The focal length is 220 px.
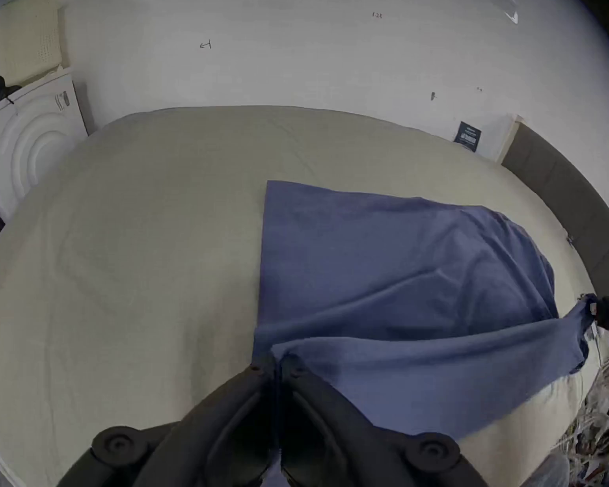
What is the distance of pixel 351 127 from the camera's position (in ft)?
2.181

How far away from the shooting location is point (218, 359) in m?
0.166

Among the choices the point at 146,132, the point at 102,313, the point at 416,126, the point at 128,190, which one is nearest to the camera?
the point at 102,313

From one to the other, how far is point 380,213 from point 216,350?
27.6 cm

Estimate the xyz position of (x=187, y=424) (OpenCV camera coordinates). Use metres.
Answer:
(-0.034, 0.055, 0.046)

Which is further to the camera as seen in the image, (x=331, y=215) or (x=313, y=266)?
(x=331, y=215)

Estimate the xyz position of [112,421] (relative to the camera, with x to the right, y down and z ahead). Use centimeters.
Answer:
(-16.6, 15.5, 10.0)

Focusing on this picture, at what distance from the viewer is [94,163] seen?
382mm

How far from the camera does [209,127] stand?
0.538m

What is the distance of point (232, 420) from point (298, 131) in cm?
61.4

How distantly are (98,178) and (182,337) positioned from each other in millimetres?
441

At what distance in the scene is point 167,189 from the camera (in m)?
0.317

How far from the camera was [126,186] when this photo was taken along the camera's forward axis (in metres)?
0.317

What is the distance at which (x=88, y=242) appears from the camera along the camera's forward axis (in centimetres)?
22.2

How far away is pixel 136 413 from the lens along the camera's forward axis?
0.375 feet

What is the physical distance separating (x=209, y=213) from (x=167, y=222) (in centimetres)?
6.1

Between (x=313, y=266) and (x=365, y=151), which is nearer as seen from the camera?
(x=313, y=266)

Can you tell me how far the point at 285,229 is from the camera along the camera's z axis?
0.902ft

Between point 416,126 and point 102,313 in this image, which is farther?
point 416,126

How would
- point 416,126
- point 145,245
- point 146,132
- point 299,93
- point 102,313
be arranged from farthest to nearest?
point 416,126 > point 299,93 > point 146,132 > point 145,245 > point 102,313

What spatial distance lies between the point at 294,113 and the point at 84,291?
0.775m

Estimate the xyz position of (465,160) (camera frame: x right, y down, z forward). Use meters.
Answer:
(0.641, -0.336, 0.711)

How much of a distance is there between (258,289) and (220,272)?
0.155ft
